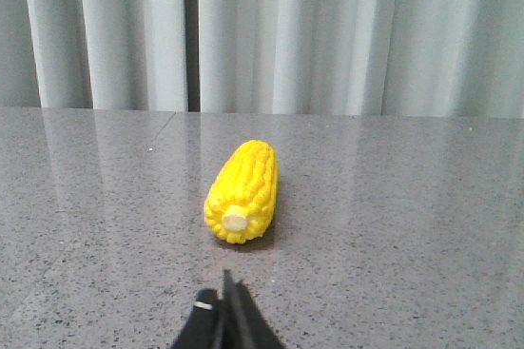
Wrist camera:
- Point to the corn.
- column 243, row 191
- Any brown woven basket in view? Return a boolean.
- False
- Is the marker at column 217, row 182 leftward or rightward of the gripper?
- There isn't a marker in this view.
